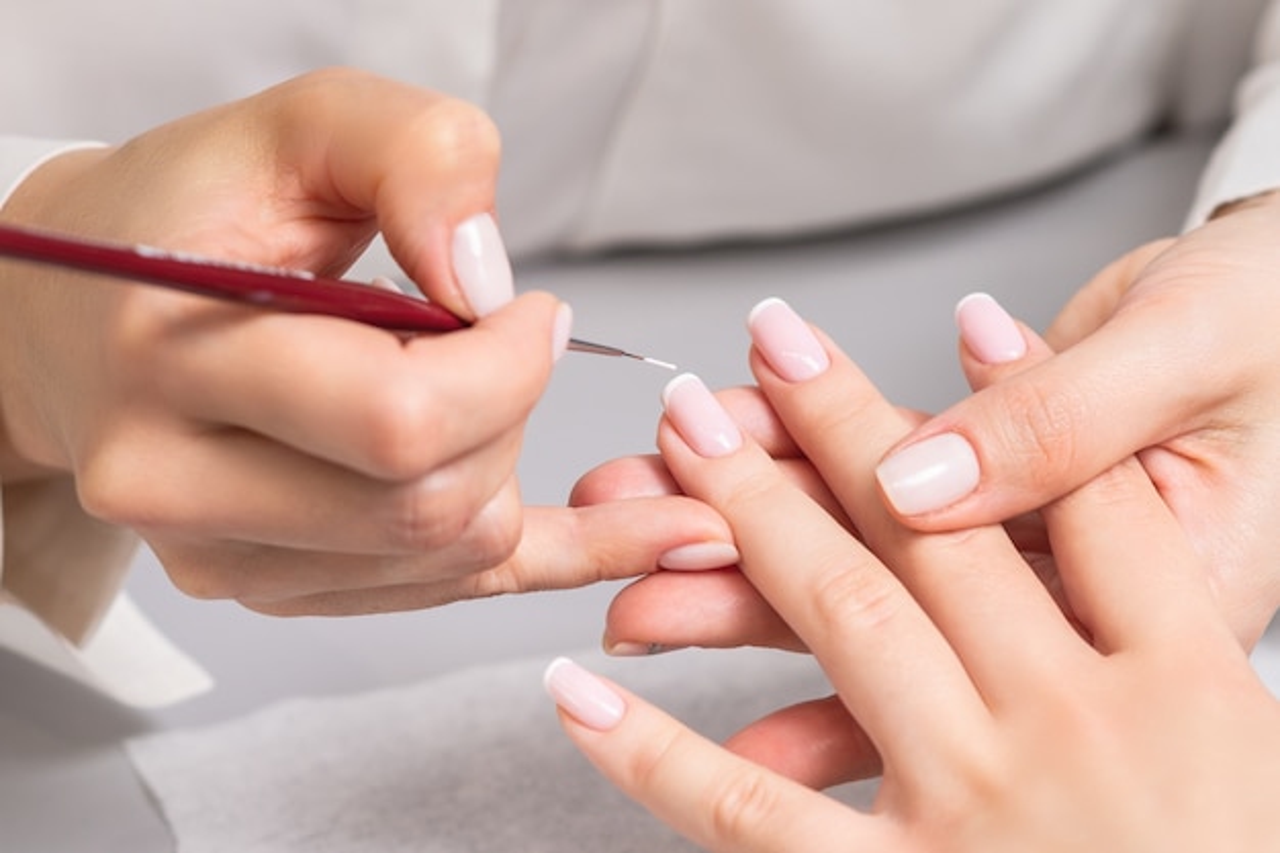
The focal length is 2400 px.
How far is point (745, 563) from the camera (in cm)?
37.4
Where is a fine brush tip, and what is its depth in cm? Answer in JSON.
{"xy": [614, 352], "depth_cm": 36.4}
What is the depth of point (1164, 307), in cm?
37.7
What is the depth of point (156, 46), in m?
0.473
